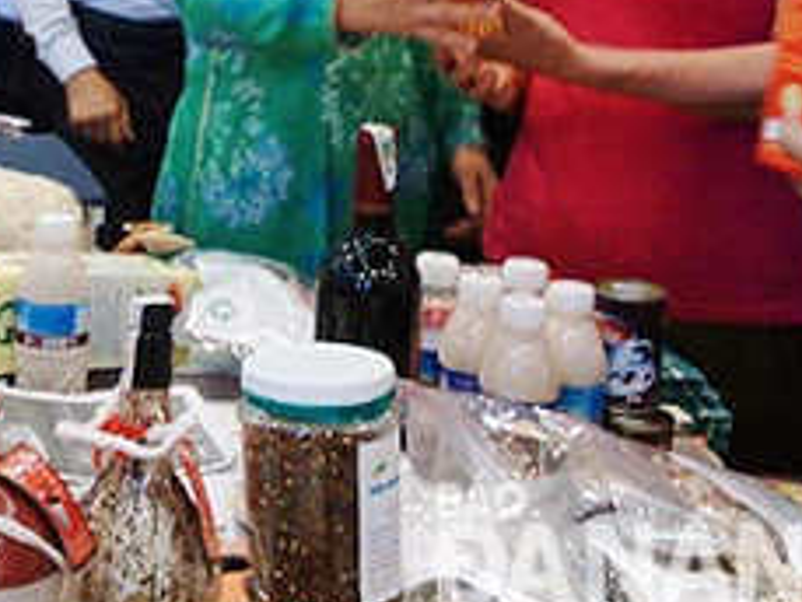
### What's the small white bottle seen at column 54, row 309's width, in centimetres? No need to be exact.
roughly 5 centimetres

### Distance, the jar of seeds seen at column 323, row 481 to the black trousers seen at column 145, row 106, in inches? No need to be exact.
roughly 75 inches

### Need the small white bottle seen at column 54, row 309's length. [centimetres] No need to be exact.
roughly 13 centimetres

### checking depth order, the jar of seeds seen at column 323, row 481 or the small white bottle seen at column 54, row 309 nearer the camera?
the jar of seeds

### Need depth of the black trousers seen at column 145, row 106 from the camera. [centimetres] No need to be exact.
roughly 356 centimetres

